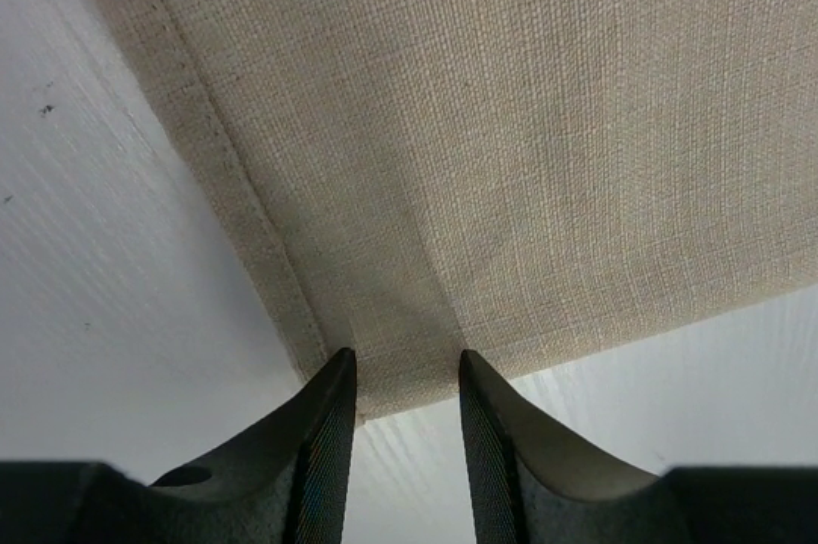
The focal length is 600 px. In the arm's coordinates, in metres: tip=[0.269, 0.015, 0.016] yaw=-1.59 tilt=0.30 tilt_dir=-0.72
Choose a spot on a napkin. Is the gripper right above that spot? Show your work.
Napkin: pixel (539, 156)
Where the gripper would land: (400, 347)
Error right in the picture: about 0.031 m
Error up in the picture: about 0.051 m
Picture right, in the arm's axes = (cos(yaw), sin(yaw)) = (cos(-1.59), sin(-1.59)) = (-0.019, -1.000)
Picture up, in the arm's axes = (-sin(yaw), cos(yaw)) = (1.000, -0.019)
Move = error right * picture right + error up * picture up = 0.031 * (-0.019, -1.000) + 0.051 * (1.000, -0.019) = (0.050, -0.032) m
New position = tip + move = (0.269, 0.015) + (0.050, -0.032) = (0.319, -0.017) m
Length of the move = sqrt(0.050^2 + (-0.032)^2) = 0.059 m
Lined up (within 0.02 m)? 0.059 >= 0.02, so no
